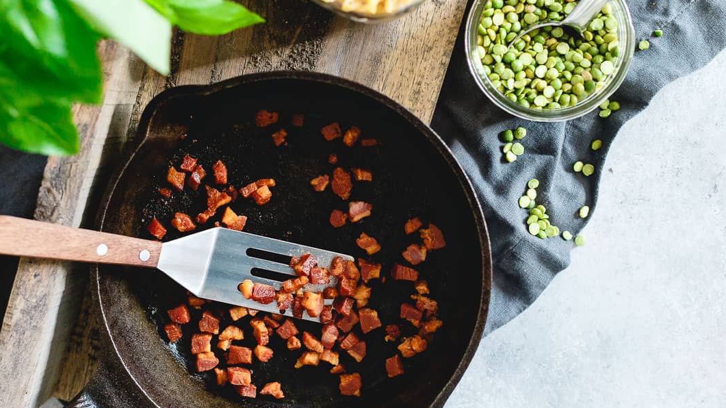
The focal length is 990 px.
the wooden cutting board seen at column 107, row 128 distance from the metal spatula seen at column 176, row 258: 91 millimetres
